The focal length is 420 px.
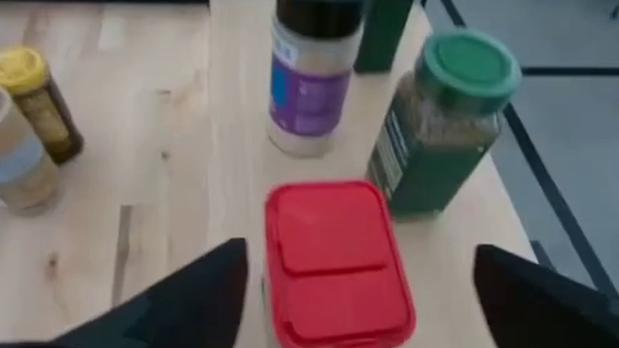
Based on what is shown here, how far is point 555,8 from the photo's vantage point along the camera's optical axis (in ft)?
7.752

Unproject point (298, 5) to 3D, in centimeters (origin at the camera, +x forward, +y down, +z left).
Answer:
(19.4, -7.7, 0.5)

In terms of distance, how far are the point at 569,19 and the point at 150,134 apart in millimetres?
2598

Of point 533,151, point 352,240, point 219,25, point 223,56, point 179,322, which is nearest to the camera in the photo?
point 179,322

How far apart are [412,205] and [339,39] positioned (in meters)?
0.100

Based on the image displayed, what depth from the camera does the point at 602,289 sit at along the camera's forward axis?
1331 millimetres

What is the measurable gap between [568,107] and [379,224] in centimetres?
208.8

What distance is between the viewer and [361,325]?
132 millimetres

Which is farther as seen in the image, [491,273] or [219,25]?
[219,25]

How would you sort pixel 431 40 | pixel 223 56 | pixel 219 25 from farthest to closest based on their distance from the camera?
1. pixel 219 25
2. pixel 223 56
3. pixel 431 40

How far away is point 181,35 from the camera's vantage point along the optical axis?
1.839ft

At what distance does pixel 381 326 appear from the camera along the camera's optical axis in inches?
5.22

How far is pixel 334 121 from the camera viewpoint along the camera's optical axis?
10.12 inches

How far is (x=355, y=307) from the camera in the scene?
135 millimetres

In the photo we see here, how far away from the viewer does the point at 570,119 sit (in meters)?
1.821

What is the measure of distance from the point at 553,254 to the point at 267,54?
1.426m

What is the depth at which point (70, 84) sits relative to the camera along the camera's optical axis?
0.488 meters

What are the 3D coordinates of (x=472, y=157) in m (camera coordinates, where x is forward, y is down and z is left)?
(0.204, -0.008, -0.081)

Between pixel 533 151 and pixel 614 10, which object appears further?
pixel 614 10

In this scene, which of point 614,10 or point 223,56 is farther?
point 614,10

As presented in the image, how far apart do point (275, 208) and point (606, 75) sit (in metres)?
2.470

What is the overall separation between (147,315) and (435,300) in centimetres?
19.1

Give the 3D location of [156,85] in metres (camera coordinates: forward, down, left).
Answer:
(0.503, -0.104, 0.180)
